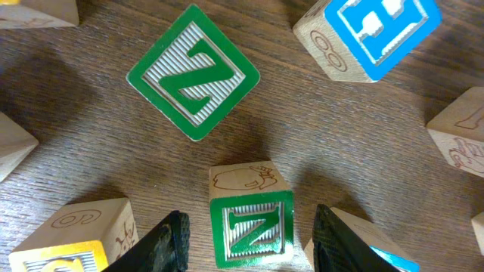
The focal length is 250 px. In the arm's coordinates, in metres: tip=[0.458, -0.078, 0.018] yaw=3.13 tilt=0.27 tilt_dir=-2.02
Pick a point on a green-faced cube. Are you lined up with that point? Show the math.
Green-faced cube: pixel (193, 75)
Where the gripper would land: (240, 223)
Error right in the picture: about -0.016 m
Error up in the picture: about 0.055 m
Picture right, in the arm's axes = (cos(yaw), sin(yaw)) = (cos(3.13), sin(3.13)) = (-1.000, 0.012)
Picture up, in the arm's axes = (-sin(yaw), cos(yaw)) = (-0.012, -1.000)
Move = error right * picture right + error up * picture up = -0.016 * (-1.000, 0.012) + 0.055 * (-0.012, -1.000) = (0.015, -0.055) m
Target = tip + move = (0.458, -0.078) + (0.015, -0.055) = (0.473, -0.133) m
Length of the move = sqrt(0.015^2 + (-0.055)^2) = 0.057 m
Lined up (within 0.02 m)? 0.057 >= 0.02, so no
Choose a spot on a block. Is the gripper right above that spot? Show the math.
Block: pixel (251, 201)
Where the gripper would land: (240, 223)
Error right in the picture: about 0.003 m
Error up in the picture: about 0.013 m
Picture right, in the arm's axes = (cos(yaw), sin(yaw)) = (cos(3.13), sin(3.13)) = (-1.000, 0.012)
Picture up, in the arm's axes = (-sin(yaw), cos(yaw)) = (-0.012, -1.000)
Move = error right * picture right + error up * picture up = 0.003 * (-1.000, 0.012) + 0.013 * (-0.012, -1.000) = (-0.003, -0.013) m
Target = tip + move = (0.458, -0.078) + (-0.003, -0.013) = (0.455, -0.091) m
Length of the move = sqrt((-0.003)^2 + (-0.013)^2) = 0.013 m
Lined up (within 0.02 m)? 0.013 < 0.02, so yes
